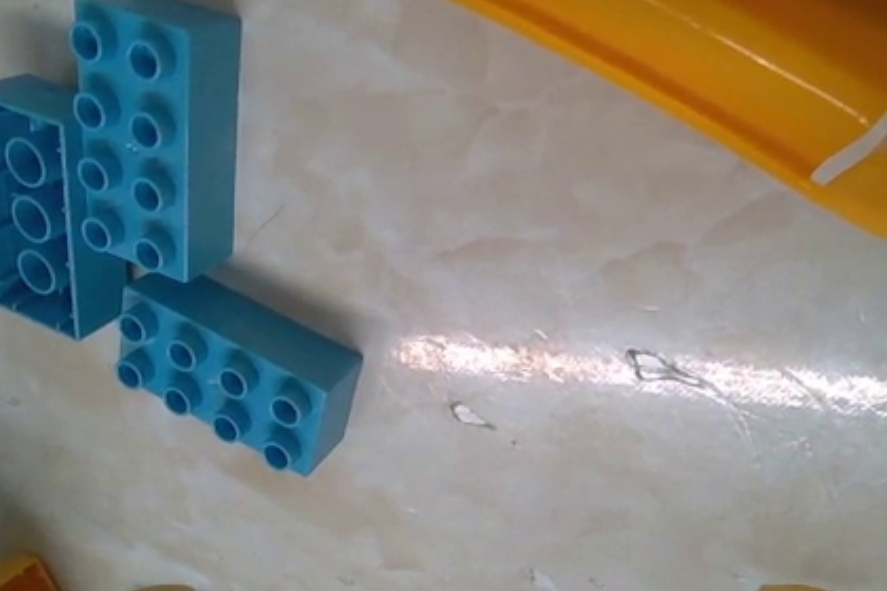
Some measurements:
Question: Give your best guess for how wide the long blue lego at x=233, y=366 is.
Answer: Around 1.4 in.

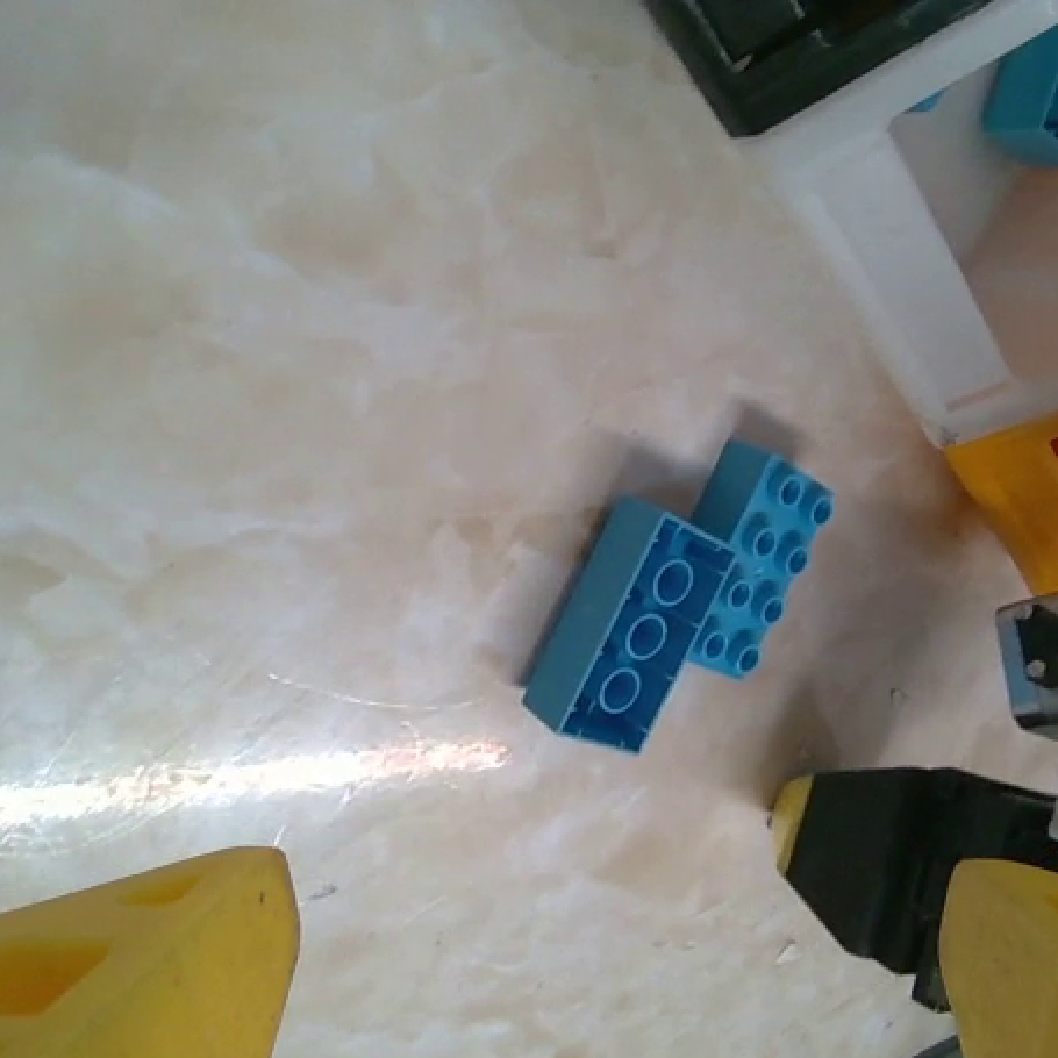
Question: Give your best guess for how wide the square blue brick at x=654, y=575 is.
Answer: Around 1.4 in.

